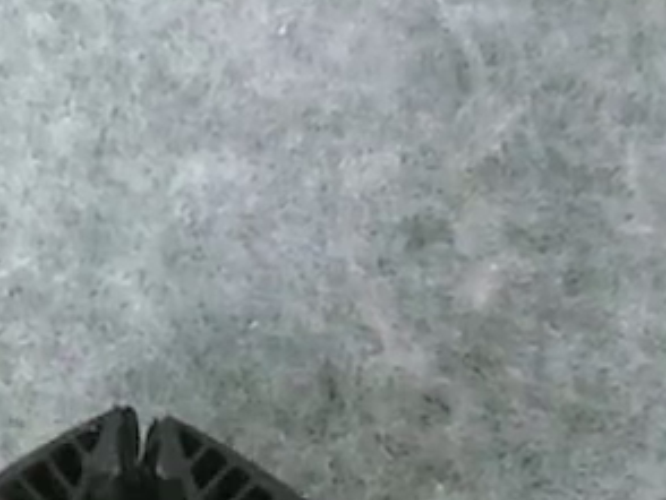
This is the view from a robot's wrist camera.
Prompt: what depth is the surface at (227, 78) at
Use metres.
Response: About 0.163 metres

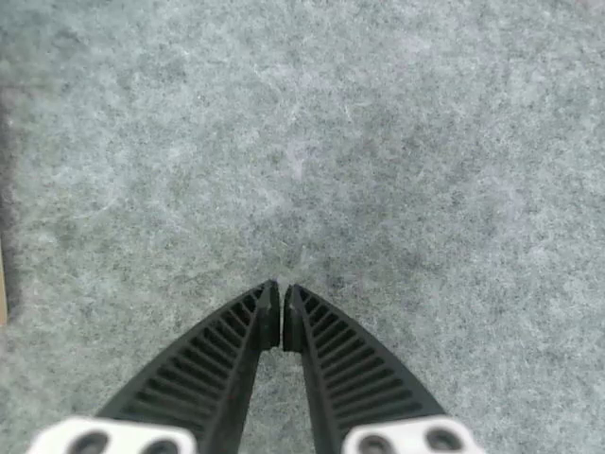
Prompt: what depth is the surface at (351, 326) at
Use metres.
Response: About 0.110 metres

